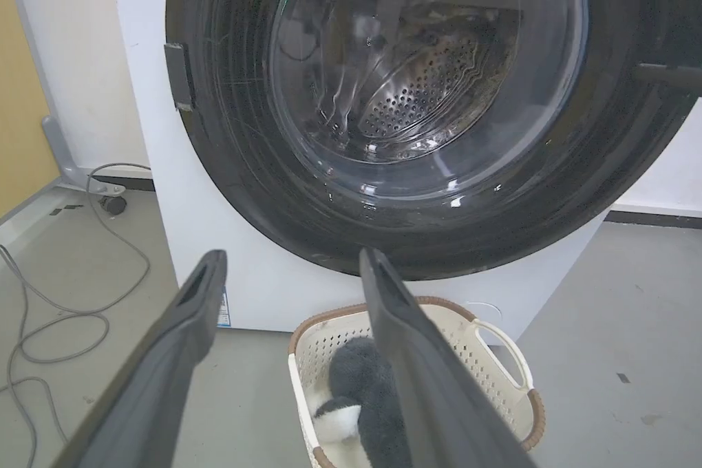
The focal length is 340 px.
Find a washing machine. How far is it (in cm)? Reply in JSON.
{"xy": [433, 129], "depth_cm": 44.9}
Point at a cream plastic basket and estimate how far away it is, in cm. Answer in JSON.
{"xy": [332, 327], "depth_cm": 51.5}
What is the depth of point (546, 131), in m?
0.373
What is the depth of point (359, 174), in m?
0.456
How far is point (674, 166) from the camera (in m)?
0.913
